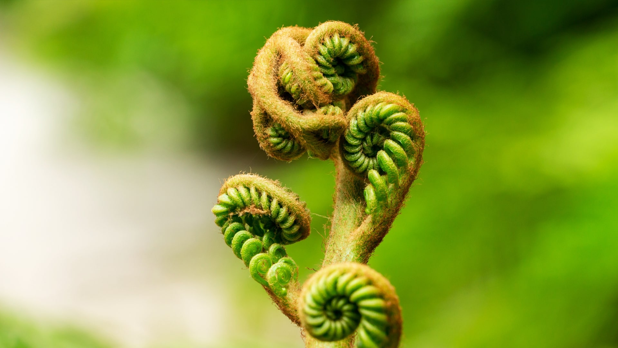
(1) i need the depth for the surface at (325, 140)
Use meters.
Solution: Roughly 0.153 m.
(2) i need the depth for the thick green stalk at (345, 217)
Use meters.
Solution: Roughly 0.155 m.
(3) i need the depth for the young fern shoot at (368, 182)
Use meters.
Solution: Roughly 0.157 m.
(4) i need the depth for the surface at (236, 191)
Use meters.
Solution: Roughly 0.157 m.
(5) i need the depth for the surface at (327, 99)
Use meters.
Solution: Roughly 0.155 m.
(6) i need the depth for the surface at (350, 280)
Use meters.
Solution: Roughly 0.128 m.
